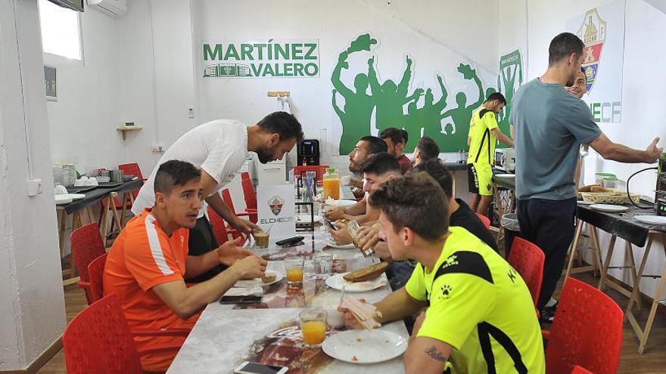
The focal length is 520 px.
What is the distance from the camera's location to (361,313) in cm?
176

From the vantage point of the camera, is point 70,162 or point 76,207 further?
point 70,162

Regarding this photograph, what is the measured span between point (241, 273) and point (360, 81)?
6.62 metres

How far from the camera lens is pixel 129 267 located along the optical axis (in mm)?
2098

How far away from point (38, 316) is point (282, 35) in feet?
19.7

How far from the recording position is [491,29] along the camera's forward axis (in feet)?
27.4

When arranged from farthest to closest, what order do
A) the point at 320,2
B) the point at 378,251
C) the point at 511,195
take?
the point at 320,2, the point at 511,195, the point at 378,251

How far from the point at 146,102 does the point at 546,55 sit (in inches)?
226

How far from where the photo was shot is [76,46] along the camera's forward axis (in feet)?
21.9

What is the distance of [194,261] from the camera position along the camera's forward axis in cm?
265

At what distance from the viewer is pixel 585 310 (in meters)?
1.71

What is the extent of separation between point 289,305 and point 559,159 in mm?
2038

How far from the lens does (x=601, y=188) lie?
13.8ft

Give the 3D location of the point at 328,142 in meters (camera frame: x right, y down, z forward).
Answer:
(-0.08, -0.73, 8.48)

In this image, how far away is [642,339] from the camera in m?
3.41

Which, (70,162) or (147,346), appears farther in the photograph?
(70,162)

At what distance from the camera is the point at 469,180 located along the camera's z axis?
7.03m

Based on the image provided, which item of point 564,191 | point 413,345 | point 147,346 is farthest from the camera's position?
point 564,191

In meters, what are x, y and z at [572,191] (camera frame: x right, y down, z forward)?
(1.47, 0.03, 3.19)

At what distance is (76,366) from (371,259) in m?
1.49

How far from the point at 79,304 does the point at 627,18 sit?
18.1ft

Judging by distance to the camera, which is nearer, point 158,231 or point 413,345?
point 413,345

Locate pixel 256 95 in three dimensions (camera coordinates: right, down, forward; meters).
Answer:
(-1.24, -1.48, 8.39)
